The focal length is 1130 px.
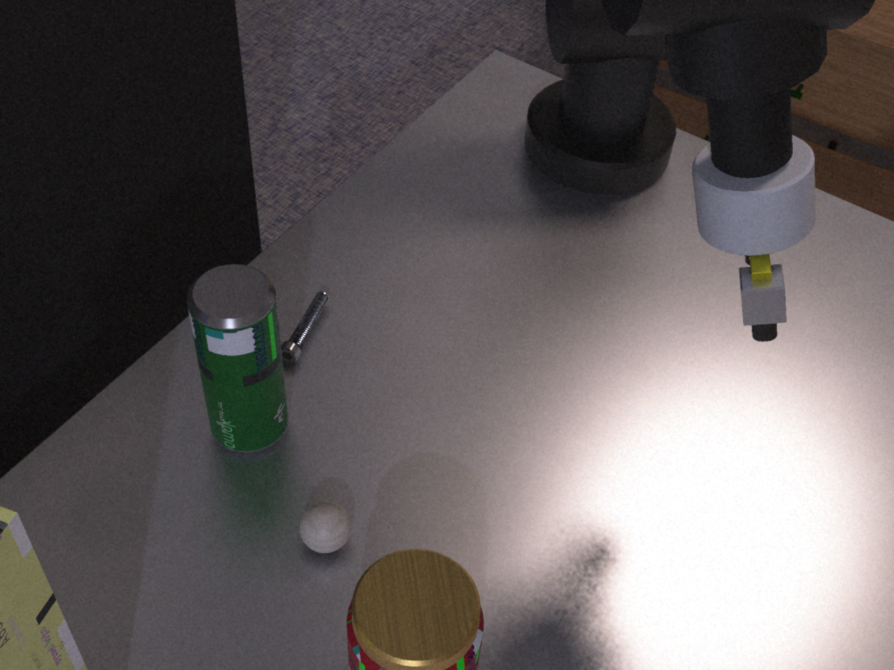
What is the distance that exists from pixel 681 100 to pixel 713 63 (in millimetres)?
1526

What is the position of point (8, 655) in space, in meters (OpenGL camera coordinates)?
(-0.189, -0.138, -0.485)

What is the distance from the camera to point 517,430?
0.786m

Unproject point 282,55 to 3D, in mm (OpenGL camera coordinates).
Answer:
(-325, 553, -2229)

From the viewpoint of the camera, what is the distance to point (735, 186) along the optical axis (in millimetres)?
572

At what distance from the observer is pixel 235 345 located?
675 mm

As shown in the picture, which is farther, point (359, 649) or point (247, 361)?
point (247, 361)

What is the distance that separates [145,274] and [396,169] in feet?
1.726

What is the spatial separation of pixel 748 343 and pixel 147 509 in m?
0.451

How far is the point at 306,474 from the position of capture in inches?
29.67

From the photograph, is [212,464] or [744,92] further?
[212,464]

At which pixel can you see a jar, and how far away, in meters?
[415, 615], 0.585 meters

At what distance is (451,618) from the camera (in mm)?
585

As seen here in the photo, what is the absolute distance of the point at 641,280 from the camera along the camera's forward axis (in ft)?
2.912

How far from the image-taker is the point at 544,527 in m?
0.735

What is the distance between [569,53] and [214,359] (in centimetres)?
36.9

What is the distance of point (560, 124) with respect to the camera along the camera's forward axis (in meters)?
0.956

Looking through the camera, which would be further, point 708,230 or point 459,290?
point 459,290

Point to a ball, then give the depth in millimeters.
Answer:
(325, 527), 693 millimeters
